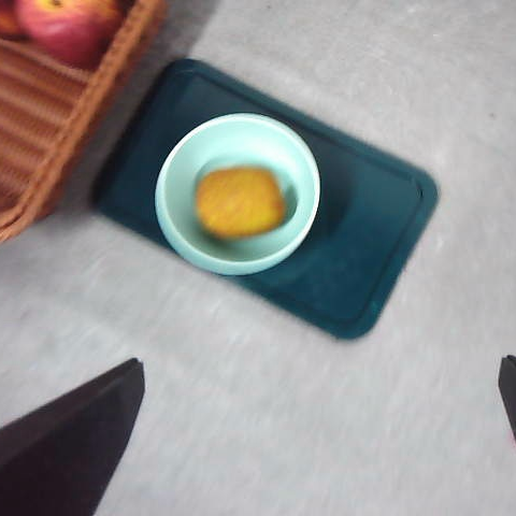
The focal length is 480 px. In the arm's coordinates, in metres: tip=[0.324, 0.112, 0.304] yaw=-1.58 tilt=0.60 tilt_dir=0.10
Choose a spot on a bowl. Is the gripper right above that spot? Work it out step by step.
Bowl: at (238, 255)
Going straight down, the gripper lands at: (344, 369)
Error right in the image ≈ -0.082 m
Error up in the image ≈ 0.085 m
Image right, in the arm's axes = (cos(yaw), sin(yaw)) = (cos(-1.58), sin(-1.58)) = (-0.009, -1.000)
Image up, in the arm's axes = (-sin(yaw), cos(yaw)) = (1.000, -0.009)
Move = error right · image right + error up · image up = -0.082 · (-0.009, -1.000) + 0.085 · (1.000, -0.009) = (0.086, 0.081) m
Goal = tip + move = (0.324, 0.112) + (0.086, 0.081) = (0.410, 0.193) m
Length of the move = √(0.086² + 0.081²) = 0.118 m
Lined up (within 0.02 m)? 0.118 ≥ 0.02, so no
